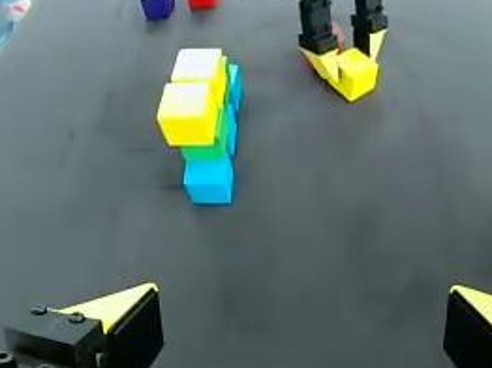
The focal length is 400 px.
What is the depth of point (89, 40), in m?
0.416
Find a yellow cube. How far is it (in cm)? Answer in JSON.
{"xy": [190, 109], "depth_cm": 23.8}
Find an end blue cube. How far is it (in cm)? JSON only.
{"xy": [205, 177], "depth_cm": 27.5}
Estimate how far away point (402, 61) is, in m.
0.386
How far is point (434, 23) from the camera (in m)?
0.423
